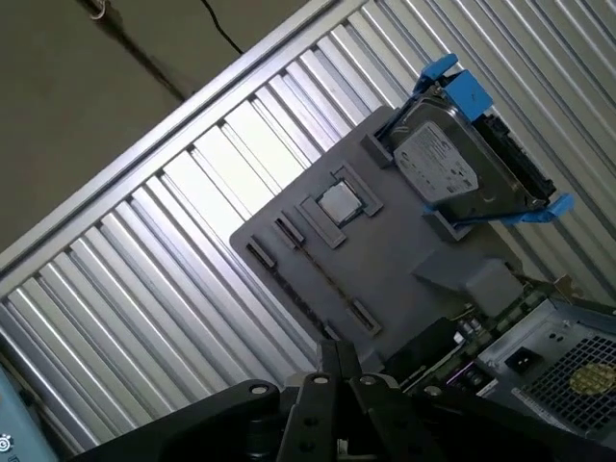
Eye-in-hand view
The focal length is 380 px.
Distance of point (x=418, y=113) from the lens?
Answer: Approx. 25.8 centimetres.
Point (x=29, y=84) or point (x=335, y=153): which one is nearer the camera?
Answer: Point (x=335, y=153).
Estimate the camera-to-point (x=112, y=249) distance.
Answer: Approx. 37.4 centimetres.
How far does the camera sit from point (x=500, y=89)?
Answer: Approx. 37.8 centimetres.
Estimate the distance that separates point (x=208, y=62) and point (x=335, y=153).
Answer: Approx. 81.6 centimetres.
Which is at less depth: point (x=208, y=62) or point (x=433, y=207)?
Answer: Point (x=433, y=207).
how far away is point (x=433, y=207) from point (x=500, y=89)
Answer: Approx. 14.3 centimetres.
